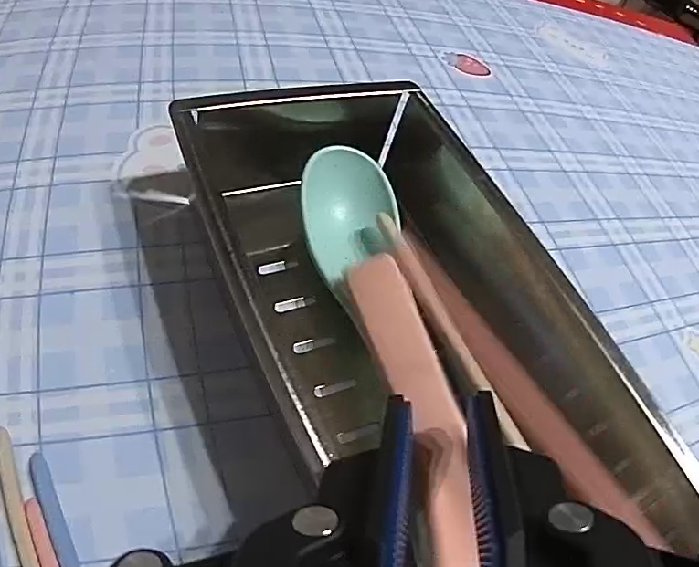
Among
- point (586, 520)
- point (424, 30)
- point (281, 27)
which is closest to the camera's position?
point (586, 520)

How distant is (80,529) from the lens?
12.6cm

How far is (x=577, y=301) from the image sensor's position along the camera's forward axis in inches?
6.24

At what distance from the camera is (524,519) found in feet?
0.255

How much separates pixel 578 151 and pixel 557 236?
82 mm

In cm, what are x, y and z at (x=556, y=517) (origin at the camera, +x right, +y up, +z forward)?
(3.0, -3.5, 7.5)

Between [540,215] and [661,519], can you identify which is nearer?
[661,519]

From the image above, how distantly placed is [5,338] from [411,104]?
0.543 feet

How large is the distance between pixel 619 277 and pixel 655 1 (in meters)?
1.148

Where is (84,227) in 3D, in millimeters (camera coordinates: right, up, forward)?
(-95, 19, 185)

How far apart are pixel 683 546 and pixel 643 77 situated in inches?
15.47

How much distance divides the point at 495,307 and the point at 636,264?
100 millimetres

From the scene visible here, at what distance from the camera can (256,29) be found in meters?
0.290

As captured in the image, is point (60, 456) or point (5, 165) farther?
point (5, 165)

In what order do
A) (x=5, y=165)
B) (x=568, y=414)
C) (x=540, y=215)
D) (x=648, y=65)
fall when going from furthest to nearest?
(x=648, y=65) → (x=540, y=215) → (x=5, y=165) → (x=568, y=414)

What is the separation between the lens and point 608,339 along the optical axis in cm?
15.2

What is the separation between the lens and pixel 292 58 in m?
0.278

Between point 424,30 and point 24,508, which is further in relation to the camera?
point 424,30

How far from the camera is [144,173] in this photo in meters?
0.207

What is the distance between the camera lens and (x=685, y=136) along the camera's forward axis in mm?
346

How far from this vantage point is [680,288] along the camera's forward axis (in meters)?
0.238

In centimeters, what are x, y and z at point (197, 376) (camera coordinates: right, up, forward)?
(-4.6, -2.7, 16.2)

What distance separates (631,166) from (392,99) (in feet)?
0.569
